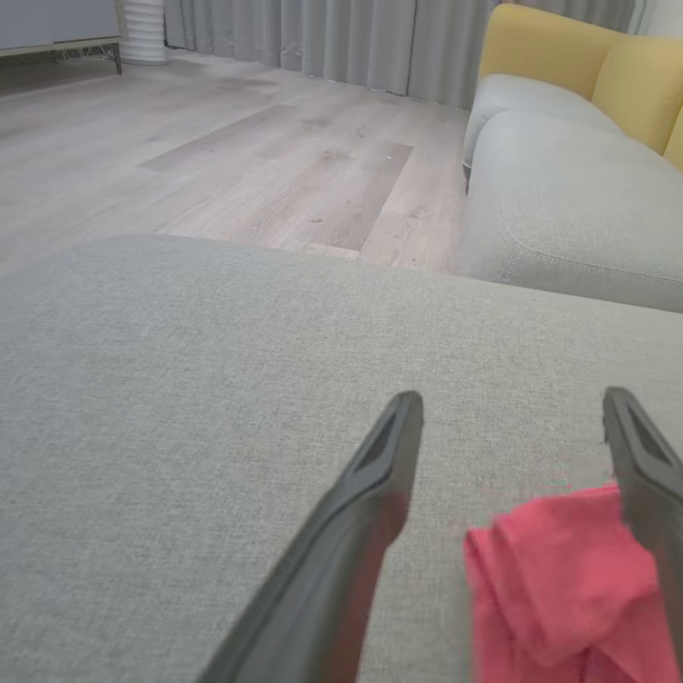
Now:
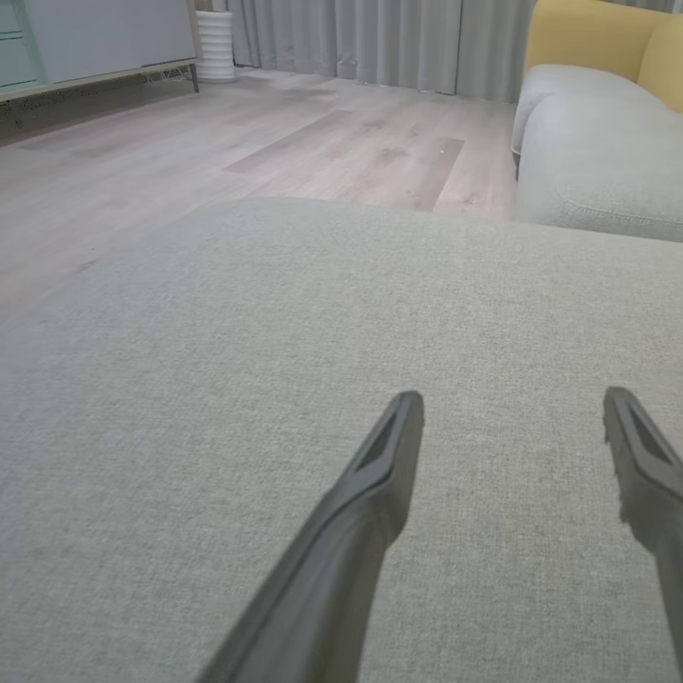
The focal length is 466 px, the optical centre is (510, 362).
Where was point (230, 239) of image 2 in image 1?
[74, 312]
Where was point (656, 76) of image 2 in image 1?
[610, 97]
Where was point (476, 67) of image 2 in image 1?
[429, 69]
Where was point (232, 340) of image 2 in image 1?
[31, 505]
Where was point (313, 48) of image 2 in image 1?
[255, 35]
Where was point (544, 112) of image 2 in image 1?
[496, 130]
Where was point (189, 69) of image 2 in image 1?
[112, 47]
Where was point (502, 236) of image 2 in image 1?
[435, 309]
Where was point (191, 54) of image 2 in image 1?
[115, 33]
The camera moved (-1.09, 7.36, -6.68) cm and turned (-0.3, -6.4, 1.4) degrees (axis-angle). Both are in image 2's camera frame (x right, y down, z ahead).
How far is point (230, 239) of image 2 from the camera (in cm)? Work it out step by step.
In image 1: (74, 312)
Lens distortion: too large to triangulate
Depth by eye ≈ 37.2 cm
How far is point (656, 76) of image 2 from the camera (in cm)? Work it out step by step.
In image 1: (610, 97)
Lens distortion: small
Without the rotation = (610, 97) rotated by (0.3, 6.4, -1.4) degrees = (660, 83)
Shift in y = 83 - 76 = 7 px, too small to triangulate
Depth by eye ≈ 214.8 cm
